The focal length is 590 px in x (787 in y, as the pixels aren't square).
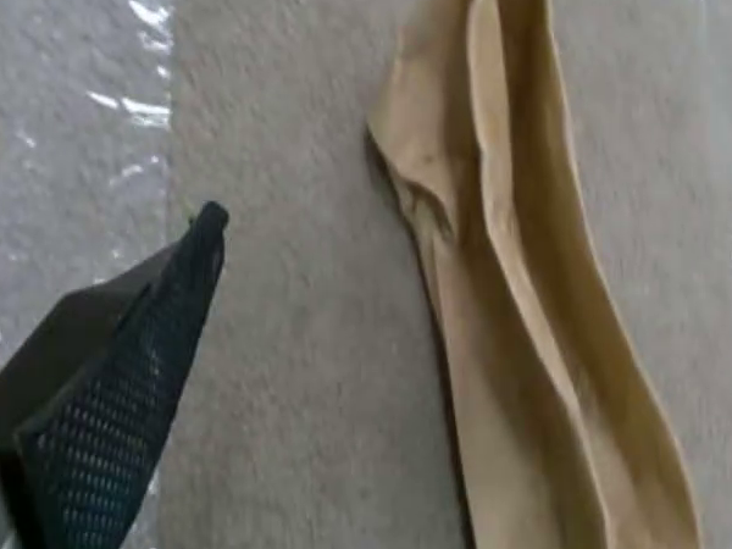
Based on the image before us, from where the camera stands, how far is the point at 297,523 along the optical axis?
0.533 feet

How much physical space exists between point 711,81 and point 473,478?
0.283 m

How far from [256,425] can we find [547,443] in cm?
8.7

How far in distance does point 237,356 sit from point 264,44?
0.076m

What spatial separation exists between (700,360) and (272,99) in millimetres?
223

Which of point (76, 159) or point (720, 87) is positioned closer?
point (76, 159)

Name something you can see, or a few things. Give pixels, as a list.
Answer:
- flattened brown paper bag (516, 299)

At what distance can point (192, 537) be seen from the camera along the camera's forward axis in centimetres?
15.0

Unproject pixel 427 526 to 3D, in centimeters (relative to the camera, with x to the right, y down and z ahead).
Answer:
(1.9, 5.7, 18.1)

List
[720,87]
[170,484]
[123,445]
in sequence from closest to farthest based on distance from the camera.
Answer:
1. [123,445]
2. [170,484]
3. [720,87]

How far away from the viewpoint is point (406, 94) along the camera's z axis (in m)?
0.200

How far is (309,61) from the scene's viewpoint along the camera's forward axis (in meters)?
0.200

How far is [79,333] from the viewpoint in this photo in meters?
0.090

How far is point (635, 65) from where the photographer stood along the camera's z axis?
30.9cm

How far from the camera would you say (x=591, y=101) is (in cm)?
28.1

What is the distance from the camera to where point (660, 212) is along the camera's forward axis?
28.8 cm

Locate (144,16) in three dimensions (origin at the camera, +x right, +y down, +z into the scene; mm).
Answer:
(-61, -54, 175)

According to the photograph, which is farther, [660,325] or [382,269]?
[660,325]
